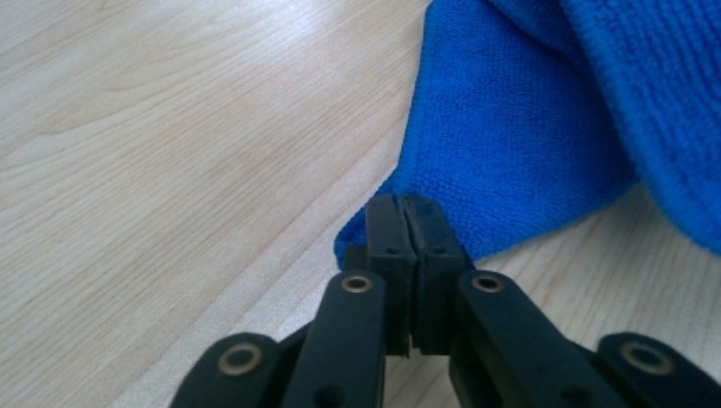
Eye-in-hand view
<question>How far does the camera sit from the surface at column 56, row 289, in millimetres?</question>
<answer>116 millimetres</answer>
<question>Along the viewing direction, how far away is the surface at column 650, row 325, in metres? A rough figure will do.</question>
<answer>0.11 metres</answer>
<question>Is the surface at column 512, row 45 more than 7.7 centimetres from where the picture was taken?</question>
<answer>yes</answer>
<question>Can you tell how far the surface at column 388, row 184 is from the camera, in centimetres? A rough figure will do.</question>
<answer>11 centimetres</answer>
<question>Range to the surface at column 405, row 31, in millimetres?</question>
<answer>162 millimetres</answer>
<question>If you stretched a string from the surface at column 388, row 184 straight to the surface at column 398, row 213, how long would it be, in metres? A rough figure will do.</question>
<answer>0.02 metres</answer>
